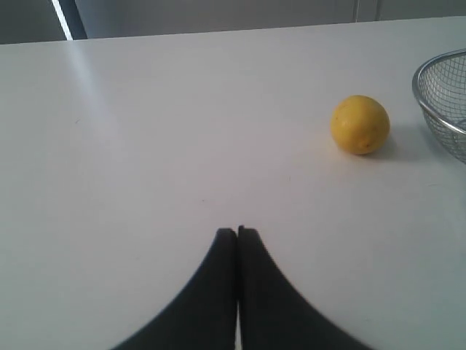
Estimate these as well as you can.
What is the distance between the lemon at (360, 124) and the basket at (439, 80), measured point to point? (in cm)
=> The real-world distance between the lemon at (360, 124) and the basket at (439, 80) is approximately 12.9 centimeters.
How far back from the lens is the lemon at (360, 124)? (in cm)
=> Measured from the camera, the lemon at (360, 124) is 34.2 centimeters away.
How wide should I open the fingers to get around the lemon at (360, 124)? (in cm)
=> For the lemon at (360, 124), the width is 5.5 centimeters.
